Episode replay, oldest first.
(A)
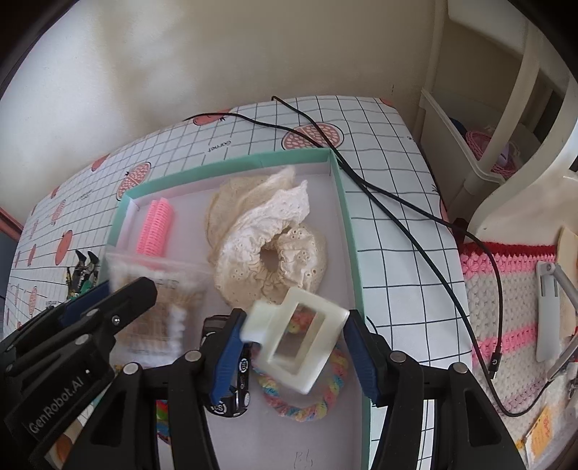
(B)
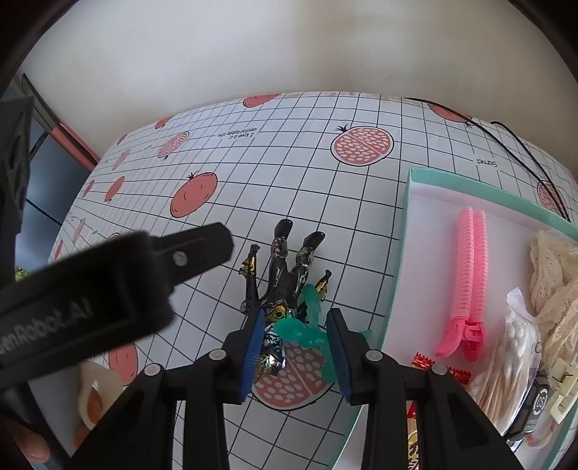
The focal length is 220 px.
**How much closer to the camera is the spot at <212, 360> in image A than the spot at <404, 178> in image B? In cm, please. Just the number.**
9.8

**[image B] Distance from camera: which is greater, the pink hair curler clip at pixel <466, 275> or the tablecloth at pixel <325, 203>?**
tablecloth

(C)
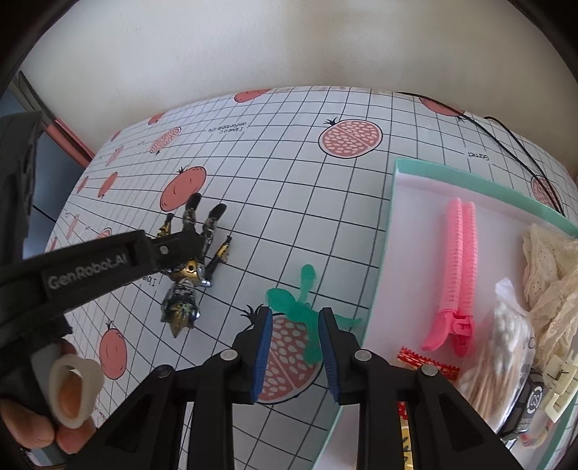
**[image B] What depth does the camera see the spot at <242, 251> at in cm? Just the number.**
18.8

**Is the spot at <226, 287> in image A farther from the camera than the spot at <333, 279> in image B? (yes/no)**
No

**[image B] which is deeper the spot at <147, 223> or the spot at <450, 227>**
spot at <147, 223>

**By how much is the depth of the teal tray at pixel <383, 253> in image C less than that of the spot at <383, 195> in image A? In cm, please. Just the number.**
4.3

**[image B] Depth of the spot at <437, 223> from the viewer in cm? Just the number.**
14.5

